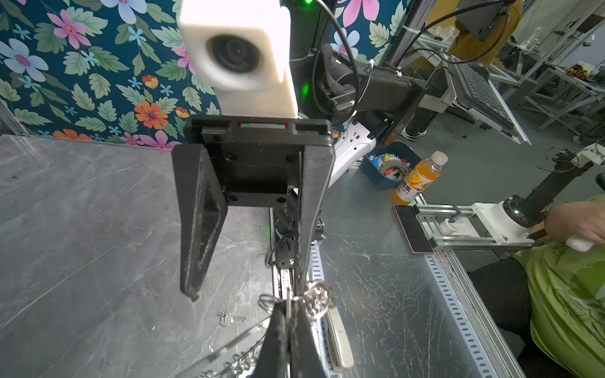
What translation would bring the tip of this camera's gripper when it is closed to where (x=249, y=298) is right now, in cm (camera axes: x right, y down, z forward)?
(-8.8, 16.8, 36.8)

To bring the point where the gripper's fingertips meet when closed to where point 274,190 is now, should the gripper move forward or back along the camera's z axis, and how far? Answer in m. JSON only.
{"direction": "forward", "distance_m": 0.077}

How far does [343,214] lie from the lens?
65.7 cm

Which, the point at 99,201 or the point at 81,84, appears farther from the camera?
the point at 81,84

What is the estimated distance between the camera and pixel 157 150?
64.5cm

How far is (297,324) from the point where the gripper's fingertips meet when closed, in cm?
2.0

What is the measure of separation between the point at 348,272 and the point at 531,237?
2.334 feet

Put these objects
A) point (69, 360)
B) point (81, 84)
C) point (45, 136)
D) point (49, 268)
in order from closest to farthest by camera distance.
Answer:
point (69, 360) < point (49, 268) < point (81, 84) < point (45, 136)

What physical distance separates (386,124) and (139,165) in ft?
2.106

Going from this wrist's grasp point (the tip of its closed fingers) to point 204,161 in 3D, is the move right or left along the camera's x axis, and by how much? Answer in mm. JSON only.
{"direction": "left", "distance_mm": 53}

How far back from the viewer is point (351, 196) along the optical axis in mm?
711

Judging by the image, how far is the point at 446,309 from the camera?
21.62 inches

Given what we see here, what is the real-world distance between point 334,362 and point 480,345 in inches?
15.63

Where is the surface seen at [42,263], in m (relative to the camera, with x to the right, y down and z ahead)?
(-0.487, 0.132, 0.412)

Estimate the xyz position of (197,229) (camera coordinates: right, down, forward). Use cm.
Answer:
(-5.4, 2.1, 12.4)

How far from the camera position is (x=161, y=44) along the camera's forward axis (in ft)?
1.658

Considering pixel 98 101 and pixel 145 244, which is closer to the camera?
pixel 145 244

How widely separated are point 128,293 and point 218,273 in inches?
6.64

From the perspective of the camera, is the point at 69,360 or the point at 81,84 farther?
the point at 81,84

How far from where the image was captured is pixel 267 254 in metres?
0.531

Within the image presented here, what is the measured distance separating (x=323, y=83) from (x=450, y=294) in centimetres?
65.8

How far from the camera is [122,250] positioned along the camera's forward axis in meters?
0.459

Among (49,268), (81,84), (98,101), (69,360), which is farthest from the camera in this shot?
(98,101)

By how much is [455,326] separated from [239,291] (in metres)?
0.543

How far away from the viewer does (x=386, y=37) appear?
21.15 inches

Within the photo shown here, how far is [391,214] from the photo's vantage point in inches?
27.72

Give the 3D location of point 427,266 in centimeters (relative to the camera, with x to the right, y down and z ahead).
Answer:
(40.1, 20.5, 61.5)
